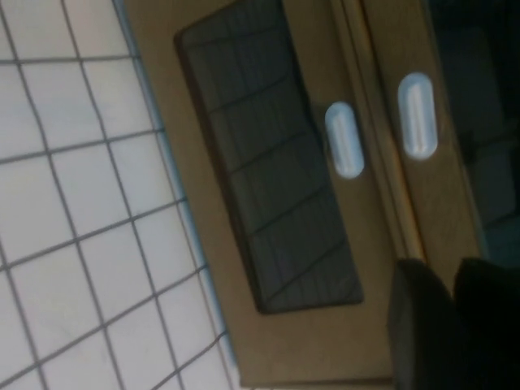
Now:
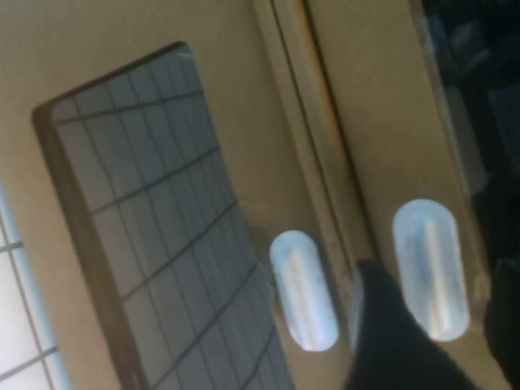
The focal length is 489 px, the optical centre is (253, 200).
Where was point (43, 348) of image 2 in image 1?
[177, 198]
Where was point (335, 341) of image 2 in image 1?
[363, 170]
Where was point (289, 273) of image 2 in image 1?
[336, 129]
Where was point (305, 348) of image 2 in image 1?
[346, 174]
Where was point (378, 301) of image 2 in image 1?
on the gripper
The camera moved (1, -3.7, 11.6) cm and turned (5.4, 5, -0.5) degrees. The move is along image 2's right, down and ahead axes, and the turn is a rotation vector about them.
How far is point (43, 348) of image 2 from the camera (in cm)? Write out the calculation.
Same point in image 1: (177, 198)
Lens distortion: small
Corrected for the turn = (177, 198) rotated by (-5.4, -5, 0.5) degrees = (132, 244)
Shift in y = 244 - 348 = -104 px
Pixels from centre = 244 - 200 = 44 px
Depth = (focal length * move down - pixels from centre * move ahead) / shift = (489 * (-3.7) - 44 * 11.6) / (-104) = (-1809.3 - 510.4) / (-104) = -2319.7 / (-104) = 22.3 cm
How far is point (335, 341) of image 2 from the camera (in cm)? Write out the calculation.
Same point in image 1: (363, 170)
Lens distortion: small
Corrected for the turn = (363, 170) rotated by (-5.4, -5, 0.5) degrees = (319, 217)
Shift in y = 217 - 341 = -124 px
Pixels from centre = 217 - 200 = 17 px
Depth = (focal length * move down - pixels from centre * move ahead) / shift = (489 * (-3.7) - 17 * 11.6) / (-124) = (-1809.3 - 197.2) / (-124) = -2006.5 / (-124) = 16.2 cm
